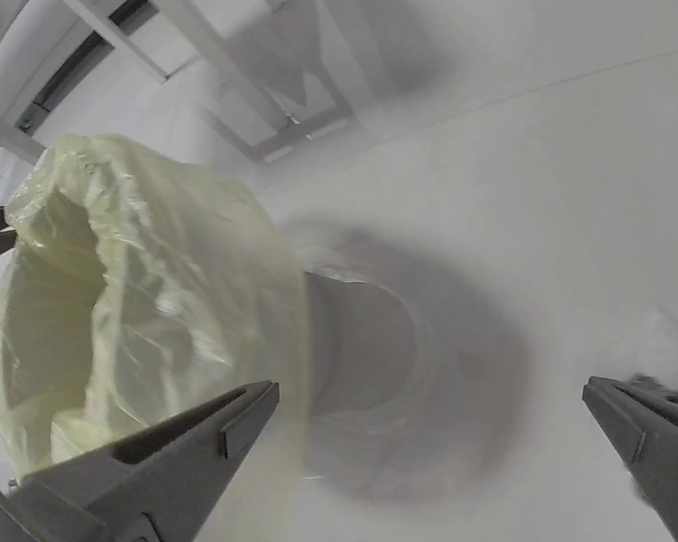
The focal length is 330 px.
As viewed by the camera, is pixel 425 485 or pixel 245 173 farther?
pixel 245 173

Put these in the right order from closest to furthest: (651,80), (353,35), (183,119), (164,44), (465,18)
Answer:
(651,80), (465,18), (353,35), (183,119), (164,44)

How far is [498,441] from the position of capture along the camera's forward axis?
0.837 ft

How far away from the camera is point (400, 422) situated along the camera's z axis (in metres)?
0.299

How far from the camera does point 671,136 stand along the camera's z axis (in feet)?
0.697

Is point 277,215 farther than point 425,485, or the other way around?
point 277,215

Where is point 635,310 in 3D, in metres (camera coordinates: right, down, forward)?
(0.256, 0.045, 0.216)

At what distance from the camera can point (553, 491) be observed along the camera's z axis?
0.223 metres

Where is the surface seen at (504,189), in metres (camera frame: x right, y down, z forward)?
(0.164, -0.080, 0.294)

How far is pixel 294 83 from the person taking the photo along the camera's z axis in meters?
0.476

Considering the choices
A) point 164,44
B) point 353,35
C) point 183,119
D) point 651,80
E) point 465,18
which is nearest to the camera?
point 651,80

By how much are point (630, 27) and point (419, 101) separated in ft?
1.050

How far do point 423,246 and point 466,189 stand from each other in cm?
7.5

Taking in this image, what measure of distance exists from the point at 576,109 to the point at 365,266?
0.295 metres

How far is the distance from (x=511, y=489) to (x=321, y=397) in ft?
0.663

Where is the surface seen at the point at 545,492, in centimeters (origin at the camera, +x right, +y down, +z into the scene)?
(16.5, 20.5, 22.6)

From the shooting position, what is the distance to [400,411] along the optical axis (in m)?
0.301

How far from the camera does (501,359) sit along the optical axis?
26.8cm

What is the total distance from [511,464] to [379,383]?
0.143 metres

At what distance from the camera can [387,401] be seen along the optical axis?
30.9cm

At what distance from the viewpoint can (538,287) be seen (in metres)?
0.263

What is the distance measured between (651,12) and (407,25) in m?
0.376

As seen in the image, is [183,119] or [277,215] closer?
[277,215]
